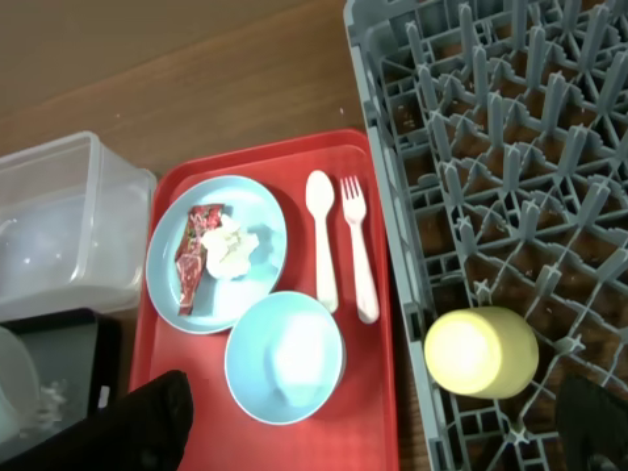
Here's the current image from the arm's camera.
the rack @ (587, 171) depth (from camera): 400 mm
the rack @ (587, 171) L/R: right
